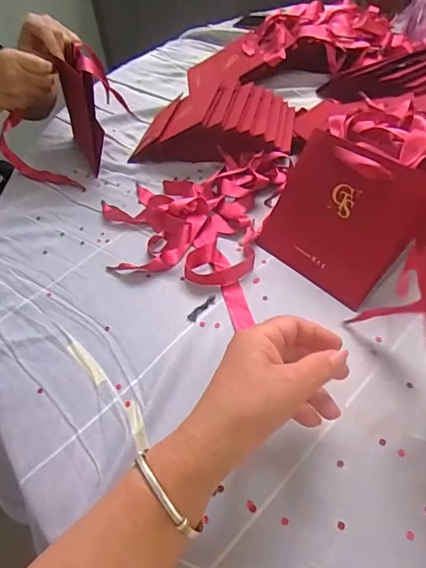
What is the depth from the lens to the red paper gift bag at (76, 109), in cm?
62.0
